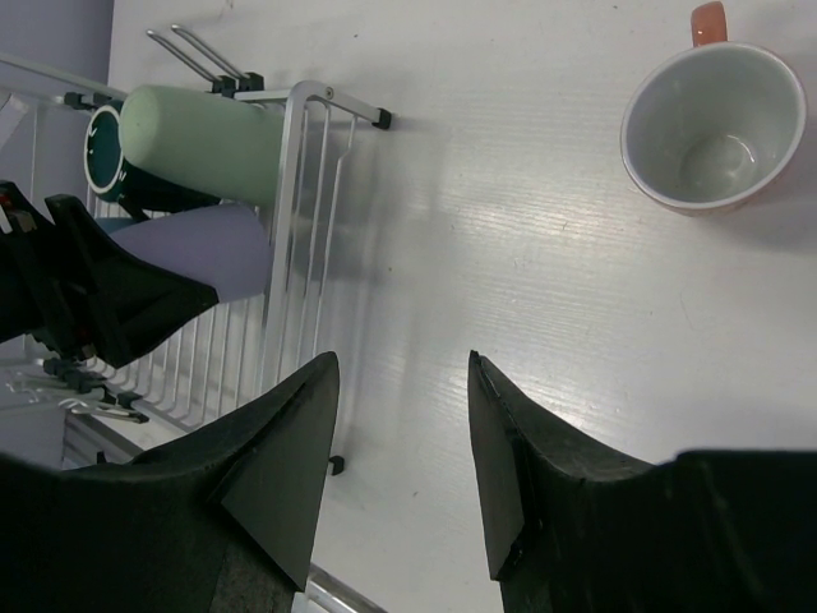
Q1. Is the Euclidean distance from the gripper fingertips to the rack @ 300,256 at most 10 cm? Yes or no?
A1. no

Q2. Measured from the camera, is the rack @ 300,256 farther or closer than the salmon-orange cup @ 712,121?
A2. farther

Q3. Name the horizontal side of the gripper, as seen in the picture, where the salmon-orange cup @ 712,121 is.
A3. right

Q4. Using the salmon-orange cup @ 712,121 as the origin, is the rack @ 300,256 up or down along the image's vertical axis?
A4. down

